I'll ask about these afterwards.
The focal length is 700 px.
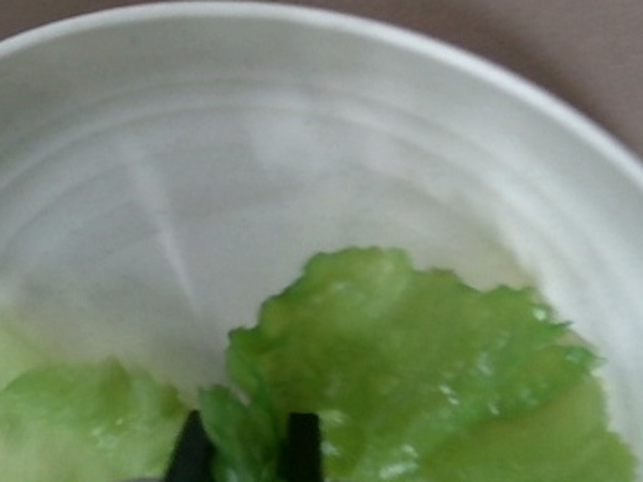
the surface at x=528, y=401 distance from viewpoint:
15 cm.
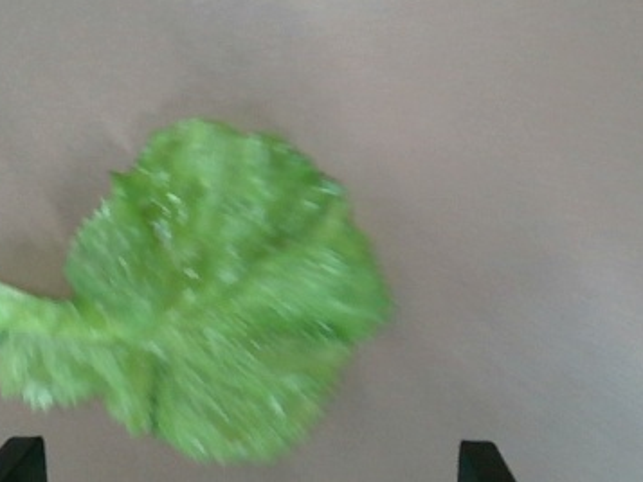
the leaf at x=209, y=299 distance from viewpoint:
26 cm.
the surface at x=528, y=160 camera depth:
25 cm.
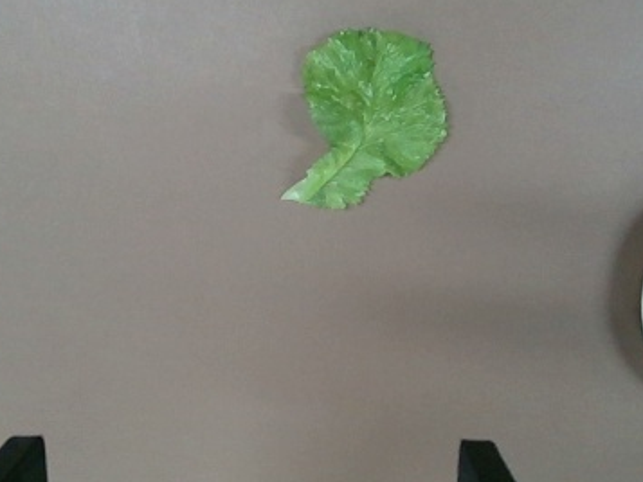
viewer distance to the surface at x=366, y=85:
57 cm.
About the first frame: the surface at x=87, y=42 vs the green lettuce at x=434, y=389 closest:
The surface at x=87, y=42.
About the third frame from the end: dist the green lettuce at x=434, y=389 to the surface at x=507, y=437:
2 cm.
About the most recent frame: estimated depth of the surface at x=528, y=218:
60 cm.
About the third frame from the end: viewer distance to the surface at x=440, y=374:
14 cm.
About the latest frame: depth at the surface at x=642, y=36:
57 cm.
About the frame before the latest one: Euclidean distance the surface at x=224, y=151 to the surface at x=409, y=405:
12 cm.
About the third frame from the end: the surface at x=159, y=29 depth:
12 cm.
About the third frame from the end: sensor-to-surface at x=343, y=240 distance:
15 cm.
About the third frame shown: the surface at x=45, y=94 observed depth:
59 cm.
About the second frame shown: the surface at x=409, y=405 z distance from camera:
28 cm.
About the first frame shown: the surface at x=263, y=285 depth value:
16 cm.
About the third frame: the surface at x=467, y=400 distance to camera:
64 cm.
